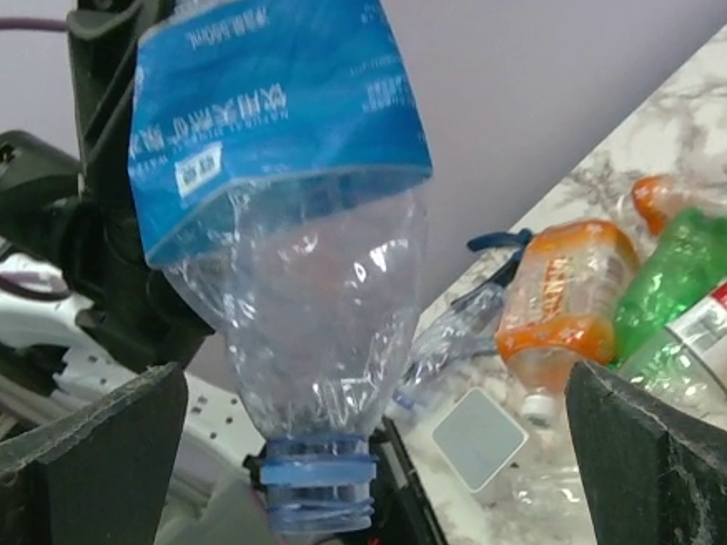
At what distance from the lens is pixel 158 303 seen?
1.129 feet

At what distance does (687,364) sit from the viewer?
42.8 cm

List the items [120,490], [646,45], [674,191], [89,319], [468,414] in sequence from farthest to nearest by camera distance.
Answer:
1. [646,45]
2. [468,414]
3. [674,191]
4. [89,319]
5. [120,490]

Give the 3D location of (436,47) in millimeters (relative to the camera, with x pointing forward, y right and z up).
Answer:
(757, 85, 260)

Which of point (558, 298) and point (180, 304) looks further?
point (558, 298)

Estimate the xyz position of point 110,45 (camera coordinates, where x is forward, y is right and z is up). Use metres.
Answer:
(0.256, -0.097, 0.087)

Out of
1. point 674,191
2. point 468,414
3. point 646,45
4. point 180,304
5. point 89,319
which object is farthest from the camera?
point 646,45

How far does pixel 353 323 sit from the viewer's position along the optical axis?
17.5cm

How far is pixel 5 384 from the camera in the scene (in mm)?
702

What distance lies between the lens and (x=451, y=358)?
69.9cm

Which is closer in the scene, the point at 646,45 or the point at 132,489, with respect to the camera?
the point at 132,489

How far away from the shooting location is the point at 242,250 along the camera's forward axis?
0.175 meters

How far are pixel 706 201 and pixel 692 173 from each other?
0.459 feet

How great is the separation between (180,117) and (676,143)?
0.639 meters

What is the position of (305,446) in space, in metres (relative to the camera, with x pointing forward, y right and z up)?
(0.172, -0.015, -0.046)

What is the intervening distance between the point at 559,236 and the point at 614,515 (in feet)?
1.656

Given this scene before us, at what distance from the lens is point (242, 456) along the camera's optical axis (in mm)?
548

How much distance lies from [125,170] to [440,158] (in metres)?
0.605

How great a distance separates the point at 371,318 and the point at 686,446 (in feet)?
0.323

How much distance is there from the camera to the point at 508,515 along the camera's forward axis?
517 millimetres

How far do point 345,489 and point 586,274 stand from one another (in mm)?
428

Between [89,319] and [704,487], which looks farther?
[89,319]

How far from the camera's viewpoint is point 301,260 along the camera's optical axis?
0.174 m
